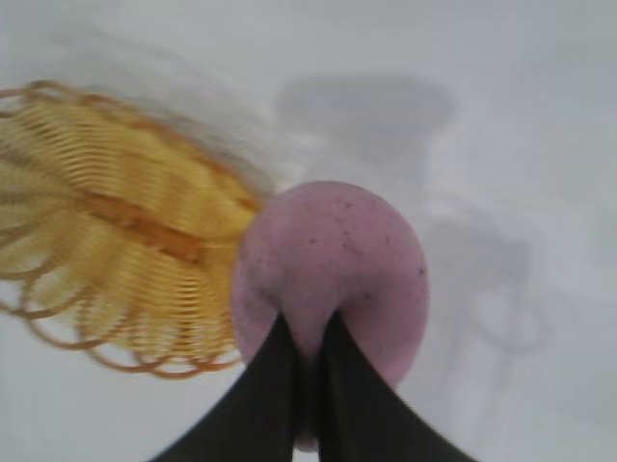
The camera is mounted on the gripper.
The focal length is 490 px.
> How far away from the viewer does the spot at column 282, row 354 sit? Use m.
About 0.097 m
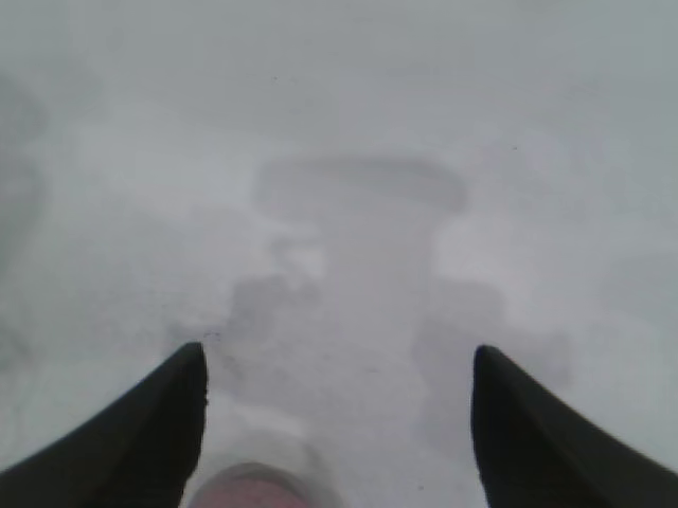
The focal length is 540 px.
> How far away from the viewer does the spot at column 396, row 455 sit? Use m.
About 0.215 m
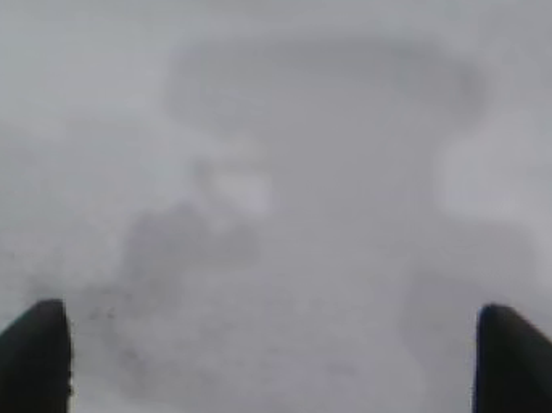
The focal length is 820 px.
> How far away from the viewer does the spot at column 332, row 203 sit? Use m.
About 0.217 m
